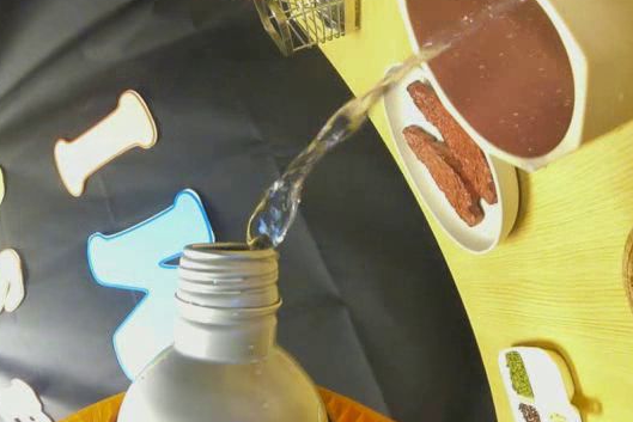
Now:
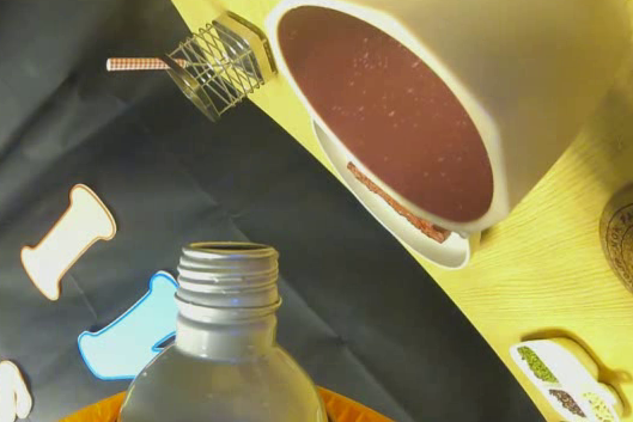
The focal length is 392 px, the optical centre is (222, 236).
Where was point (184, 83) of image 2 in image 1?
[269, 14]
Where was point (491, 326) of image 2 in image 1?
[486, 327]
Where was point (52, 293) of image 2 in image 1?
[75, 189]
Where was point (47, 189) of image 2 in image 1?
[97, 89]
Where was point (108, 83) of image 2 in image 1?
[184, 4]
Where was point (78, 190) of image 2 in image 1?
[128, 95]
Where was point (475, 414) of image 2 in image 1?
[440, 408]
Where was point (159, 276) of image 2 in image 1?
[186, 194]
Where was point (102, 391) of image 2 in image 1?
[94, 296]
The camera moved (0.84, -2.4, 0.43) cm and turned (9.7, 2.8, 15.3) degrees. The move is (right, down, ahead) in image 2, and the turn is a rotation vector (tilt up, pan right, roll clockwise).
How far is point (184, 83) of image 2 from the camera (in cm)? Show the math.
Same point in image 1: (269, 14)
Lens distortion: too large to triangulate
Depth by eye ~ 40.7 cm
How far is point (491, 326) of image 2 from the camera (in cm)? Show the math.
Same point in image 1: (486, 327)
Lens distortion: too large to triangulate
Depth by eye ~ 37.5 cm
